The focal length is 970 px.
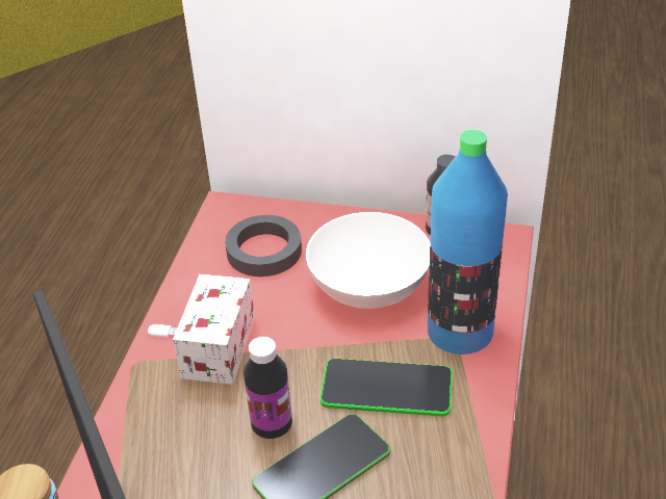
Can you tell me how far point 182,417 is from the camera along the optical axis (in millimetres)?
1203

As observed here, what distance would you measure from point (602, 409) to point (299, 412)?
1.35 metres

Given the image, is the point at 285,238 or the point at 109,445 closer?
the point at 109,445

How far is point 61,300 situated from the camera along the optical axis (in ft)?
8.89

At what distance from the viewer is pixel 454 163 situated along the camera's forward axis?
3.648 feet

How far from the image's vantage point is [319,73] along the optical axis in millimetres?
1398

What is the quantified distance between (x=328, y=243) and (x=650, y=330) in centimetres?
144.4

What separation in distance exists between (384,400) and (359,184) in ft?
1.40

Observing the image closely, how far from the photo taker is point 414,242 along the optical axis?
1371 millimetres

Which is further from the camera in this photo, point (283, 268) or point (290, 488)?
point (283, 268)

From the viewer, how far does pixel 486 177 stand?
1.10 m

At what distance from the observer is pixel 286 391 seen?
44.85 inches

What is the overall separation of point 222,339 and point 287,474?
0.19m

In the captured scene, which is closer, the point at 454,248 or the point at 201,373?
the point at 454,248

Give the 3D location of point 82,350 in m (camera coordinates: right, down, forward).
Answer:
(-0.658, 0.267, 2.563)

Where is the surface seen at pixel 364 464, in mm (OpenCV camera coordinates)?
(37, 249, 1130)

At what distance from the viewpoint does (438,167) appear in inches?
54.07
